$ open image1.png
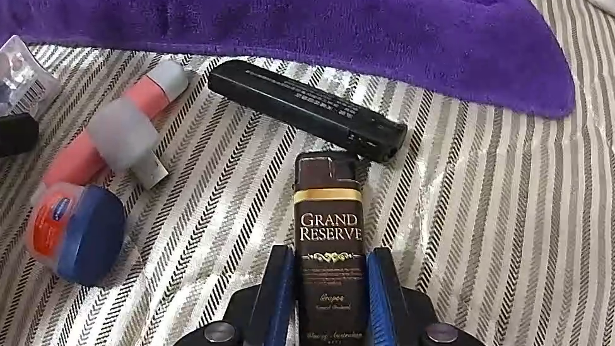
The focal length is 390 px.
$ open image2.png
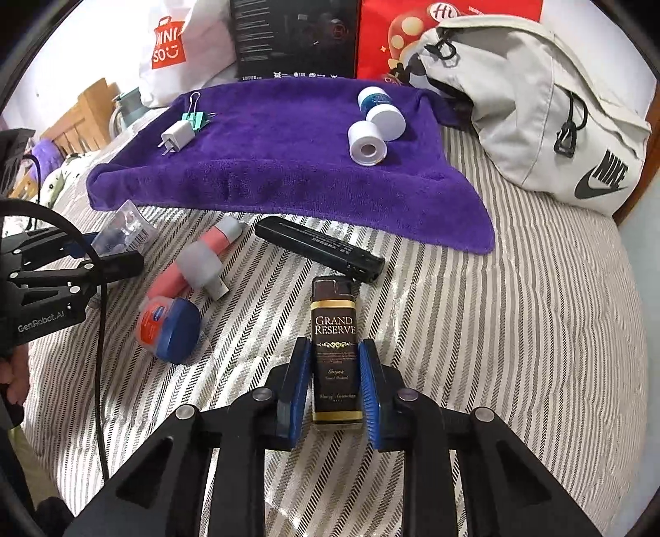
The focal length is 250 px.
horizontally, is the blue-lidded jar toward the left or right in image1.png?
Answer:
left
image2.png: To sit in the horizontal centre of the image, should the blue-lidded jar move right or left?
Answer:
right
